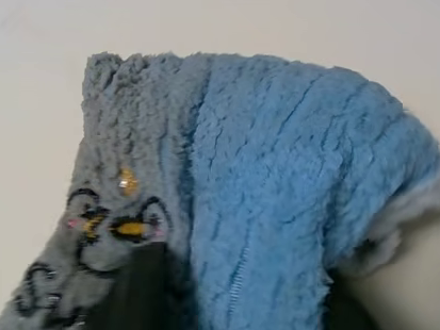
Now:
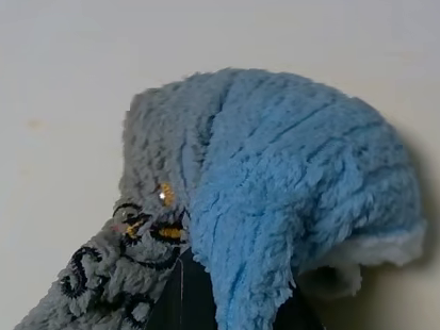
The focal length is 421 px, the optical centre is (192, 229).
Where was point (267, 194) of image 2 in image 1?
moved
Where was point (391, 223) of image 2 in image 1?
moved
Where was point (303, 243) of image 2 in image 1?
on the gripper
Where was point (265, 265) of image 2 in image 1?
moved
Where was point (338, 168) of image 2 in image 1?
moved
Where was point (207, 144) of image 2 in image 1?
moved
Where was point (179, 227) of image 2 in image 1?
moved
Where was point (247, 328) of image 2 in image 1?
moved
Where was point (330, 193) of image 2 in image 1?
moved
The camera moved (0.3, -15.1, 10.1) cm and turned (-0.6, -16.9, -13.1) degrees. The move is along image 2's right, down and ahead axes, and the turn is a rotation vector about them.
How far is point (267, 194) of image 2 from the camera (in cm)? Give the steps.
Match in image 1: it moved, so can't triangulate
Estimated depth: about 9.0 cm
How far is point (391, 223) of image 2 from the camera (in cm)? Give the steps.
Match in image 1: it moved, so can't triangulate
Estimated depth: about 9.3 cm
